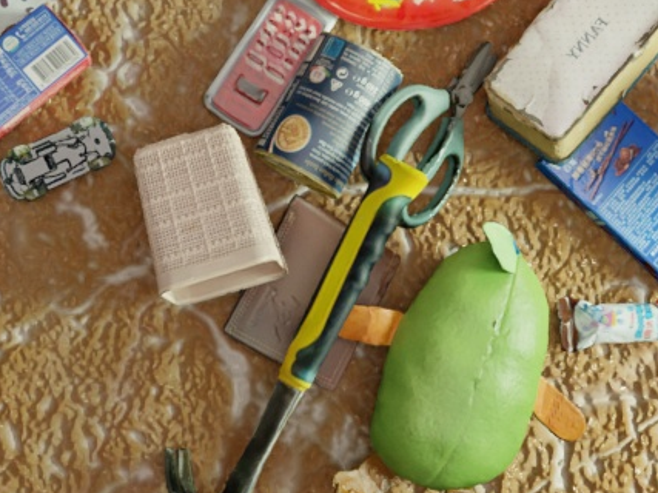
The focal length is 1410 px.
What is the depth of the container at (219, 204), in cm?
105.6
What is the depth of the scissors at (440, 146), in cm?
110.6
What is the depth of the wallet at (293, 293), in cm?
110.1
